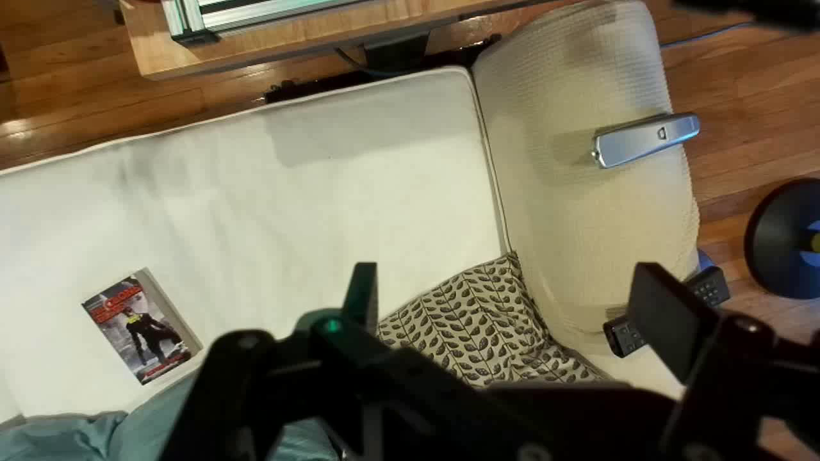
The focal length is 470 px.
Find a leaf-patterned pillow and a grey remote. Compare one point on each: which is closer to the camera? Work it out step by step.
Leaf-patterned pillow: at (473, 320), depth ≈ 76.0 cm
Grey remote: at (646, 140), depth ≈ 61.3 cm
Comparison: 61.3 < 76.0
Answer: grey remote
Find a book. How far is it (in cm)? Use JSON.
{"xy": [142, 327], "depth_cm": 80.0}
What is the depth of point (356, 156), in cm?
79.8
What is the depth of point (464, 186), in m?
0.828
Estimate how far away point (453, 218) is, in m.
0.835
